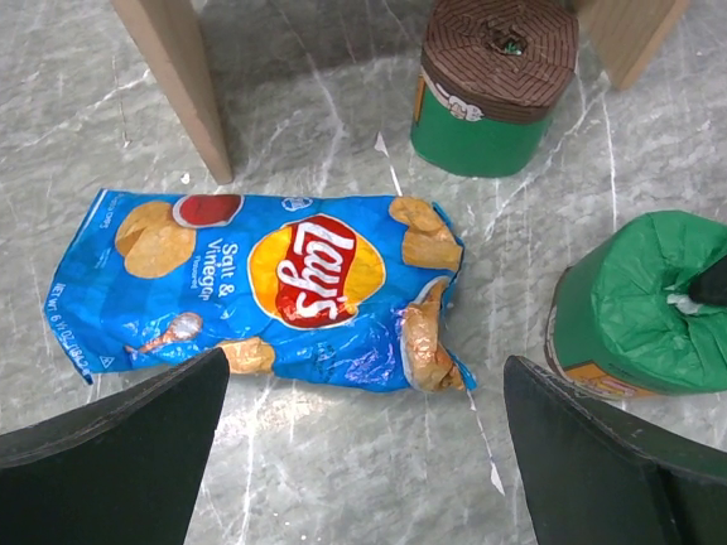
**Question:** How far is it from the fingertips to the blue chip bag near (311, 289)?
**Answer:** about 19.4 cm

**Question:** You're trying to reach the green-wrapped roll near (627, 333). Move left or right?
**Answer:** right

**Question:** What's the remaining forward stroke to the green-wrapped roll near (627, 333)?
**Answer:** about 9.1 cm

